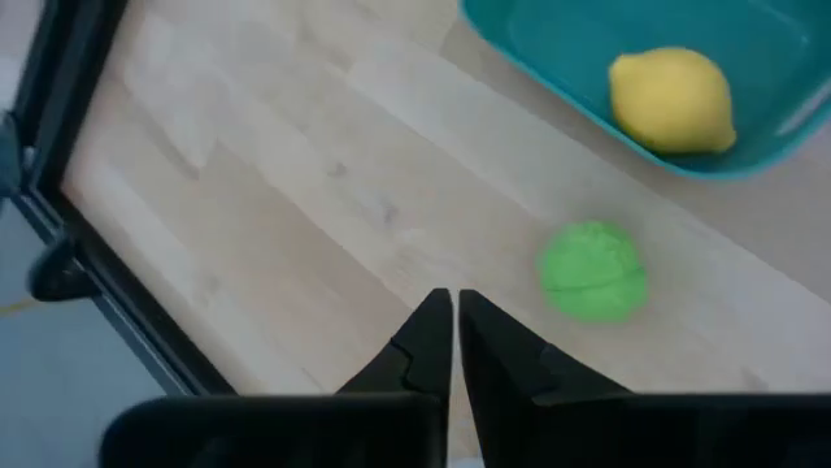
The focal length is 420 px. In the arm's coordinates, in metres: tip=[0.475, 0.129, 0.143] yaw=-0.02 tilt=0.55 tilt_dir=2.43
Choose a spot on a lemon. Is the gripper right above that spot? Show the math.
Lemon: at (670, 89)
Going straight down, the gripper lands at: (536, 274)
Offset right in the picture ≈ 0.057 m
Offset up in the picture ≈ 0.080 m
Picture right, in the arm's axes = (cos(yaw), sin(yaw)) = (cos(-0.02), sin(-0.02)) = (1.000, -0.020)
Picture up, in the arm's axes = (-sin(yaw), cos(yaw)) = (0.020, 1.000)
Move = offset right × picture right + offset up × picture up = 0.057 × (1.000, -0.020) + 0.080 × (0.020, 1.000) = (0.059, 0.079) m
Target = tip + move = (0.475, 0.129) + (0.059, 0.079) = (0.534, 0.208) m
Length of the move = √(0.059² + 0.079²) = 0.099 m
Lined up (within 0.02 m)? 0.099 ≥ 0.02, so no
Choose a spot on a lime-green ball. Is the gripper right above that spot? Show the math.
Lime-green ball: at (592, 277)
Going straight down, the gripper lands at: (536, 274)
Offset right in the picture ≈ 0.026 m
Offset up in the picture ≈ 0.001 m
Picture right, in the arm's axes = (cos(yaw), sin(yaw)) = (cos(-0.02), sin(-0.02)) = (1.000, -0.020)
Picture up, in the arm's axes = (-sin(yaw), cos(yaw)) = (0.020, 1.000)
Move = offset right × picture right + offset up × picture up = 0.026 × (1.000, -0.020) + 0.001 × (0.020, 1.000) = (0.026, 0.000) m
Target = tip + move = (0.475, 0.129) + (0.026, 0.000) = (0.501, 0.129) m
Length of the move = √(0.026² + 0.000²) = 0.026 m
Lined up (within 0.02 m)? 0.026 ≥ 0.02, so no
